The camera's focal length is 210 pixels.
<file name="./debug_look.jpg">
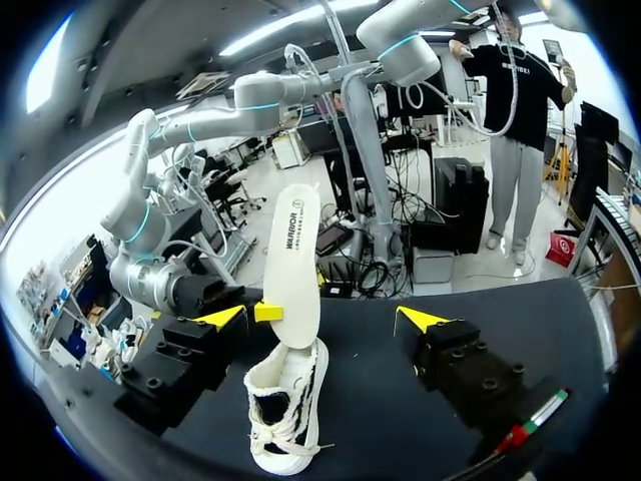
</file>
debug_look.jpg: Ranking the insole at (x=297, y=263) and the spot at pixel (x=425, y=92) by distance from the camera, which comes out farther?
spot at pixel (x=425, y=92)
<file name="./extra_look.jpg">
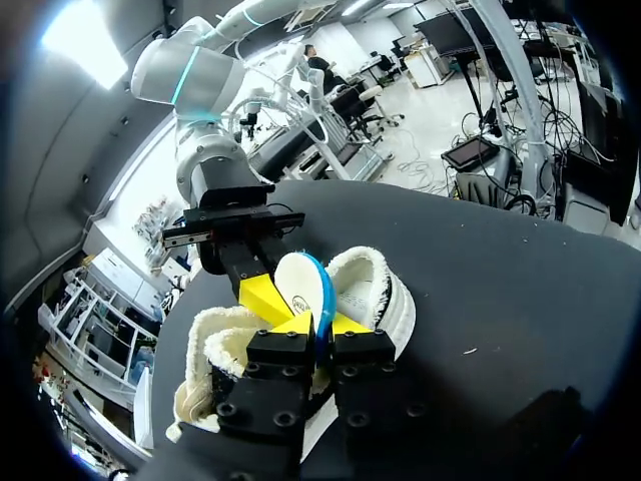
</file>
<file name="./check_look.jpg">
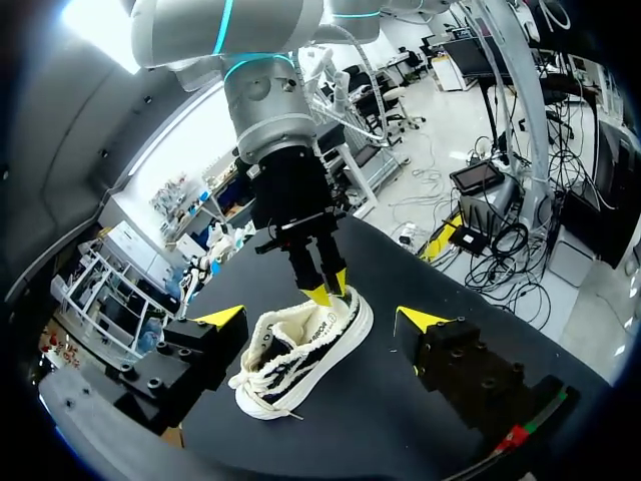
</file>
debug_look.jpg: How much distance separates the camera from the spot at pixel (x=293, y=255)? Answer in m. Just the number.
0.295
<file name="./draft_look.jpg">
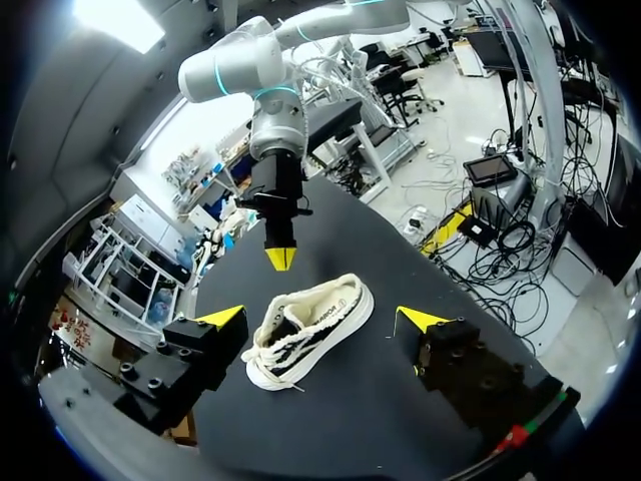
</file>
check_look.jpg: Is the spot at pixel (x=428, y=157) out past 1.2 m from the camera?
yes
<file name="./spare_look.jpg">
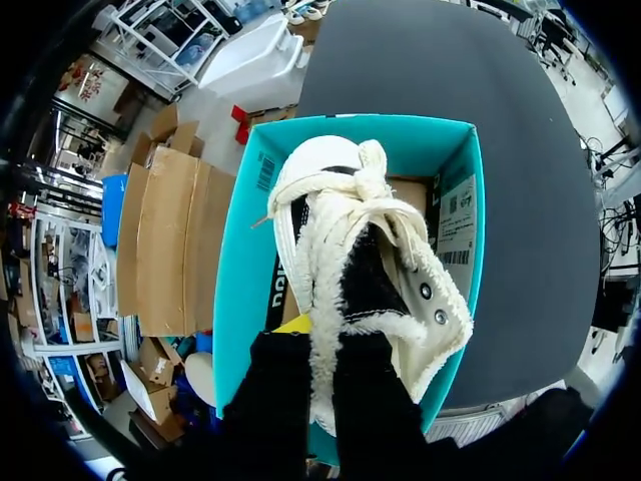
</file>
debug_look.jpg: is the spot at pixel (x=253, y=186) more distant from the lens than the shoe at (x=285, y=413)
yes
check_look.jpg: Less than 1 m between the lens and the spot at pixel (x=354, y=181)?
no
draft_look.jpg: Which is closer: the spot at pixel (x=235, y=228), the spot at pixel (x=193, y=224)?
spot at pixel (x=235, y=228)
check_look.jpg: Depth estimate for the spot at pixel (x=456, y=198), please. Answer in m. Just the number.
1.246
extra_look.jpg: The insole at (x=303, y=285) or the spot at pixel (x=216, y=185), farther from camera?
spot at pixel (x=216, y=185)
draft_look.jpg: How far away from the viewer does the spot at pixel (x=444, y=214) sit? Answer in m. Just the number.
1.195
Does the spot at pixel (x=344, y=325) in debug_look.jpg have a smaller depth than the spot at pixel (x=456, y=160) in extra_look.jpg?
yes
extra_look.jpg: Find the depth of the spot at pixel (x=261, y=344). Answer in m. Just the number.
0.074
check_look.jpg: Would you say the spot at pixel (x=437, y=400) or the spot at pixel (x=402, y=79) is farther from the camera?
spot at pixel (x=402, y=79)
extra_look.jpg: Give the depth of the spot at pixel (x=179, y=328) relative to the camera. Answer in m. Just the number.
0.404
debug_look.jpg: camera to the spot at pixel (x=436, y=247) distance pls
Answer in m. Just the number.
1.015
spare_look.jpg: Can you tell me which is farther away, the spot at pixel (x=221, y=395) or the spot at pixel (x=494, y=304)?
spot at pixel (x=494, y=304)
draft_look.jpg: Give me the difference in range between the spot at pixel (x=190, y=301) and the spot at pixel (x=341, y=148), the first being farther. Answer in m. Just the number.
0.537
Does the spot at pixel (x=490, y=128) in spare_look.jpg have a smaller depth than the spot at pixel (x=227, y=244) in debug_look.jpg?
yes
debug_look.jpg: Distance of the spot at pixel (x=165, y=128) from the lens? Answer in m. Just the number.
0.503
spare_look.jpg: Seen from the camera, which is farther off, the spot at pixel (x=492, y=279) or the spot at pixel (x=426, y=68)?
spot at pixel (x=426, y=68)
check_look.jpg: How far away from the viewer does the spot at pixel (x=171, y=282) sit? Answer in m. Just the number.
2.993
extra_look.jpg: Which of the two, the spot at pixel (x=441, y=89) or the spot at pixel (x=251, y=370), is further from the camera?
spot at pixel (x=441, y=89)
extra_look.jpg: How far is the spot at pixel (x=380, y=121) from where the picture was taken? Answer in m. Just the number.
2.635
